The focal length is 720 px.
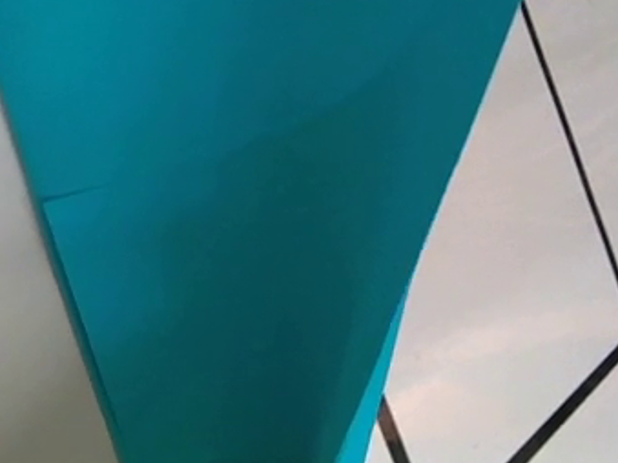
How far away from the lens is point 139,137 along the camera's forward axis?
108 mm

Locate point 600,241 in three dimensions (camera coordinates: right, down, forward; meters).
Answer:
(0.078, 0.003, 0.194)

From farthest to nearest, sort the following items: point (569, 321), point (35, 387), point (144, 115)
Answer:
point (569, 321)
point (144, 115)
point (35, 387)

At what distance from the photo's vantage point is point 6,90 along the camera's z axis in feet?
0.31

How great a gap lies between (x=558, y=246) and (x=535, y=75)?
0.04 metres

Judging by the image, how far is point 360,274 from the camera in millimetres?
114

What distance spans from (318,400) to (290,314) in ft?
0.04

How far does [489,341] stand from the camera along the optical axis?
0.15 m

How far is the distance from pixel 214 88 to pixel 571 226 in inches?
4.29

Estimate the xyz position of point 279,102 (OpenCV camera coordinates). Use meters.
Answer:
(-0.005, -0.022, 0.122)

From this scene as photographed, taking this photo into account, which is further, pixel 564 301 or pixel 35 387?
pixel 564 301

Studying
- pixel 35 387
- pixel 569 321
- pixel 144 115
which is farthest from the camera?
pixel 569 321

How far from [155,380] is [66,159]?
0.03 meters

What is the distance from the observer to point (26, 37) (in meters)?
0.10

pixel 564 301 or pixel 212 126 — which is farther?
pixel 564 301

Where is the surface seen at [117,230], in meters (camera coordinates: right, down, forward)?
(-0.027, 0.000, 0.102)

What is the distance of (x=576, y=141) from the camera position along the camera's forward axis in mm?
196

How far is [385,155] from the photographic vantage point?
12.0cm

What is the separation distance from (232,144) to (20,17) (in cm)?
3.6

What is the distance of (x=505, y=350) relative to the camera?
15.6 centimetres

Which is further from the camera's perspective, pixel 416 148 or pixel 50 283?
pixel 416 148

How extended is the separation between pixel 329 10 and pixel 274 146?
0.03 metres

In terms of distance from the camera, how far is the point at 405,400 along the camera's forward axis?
0.13m
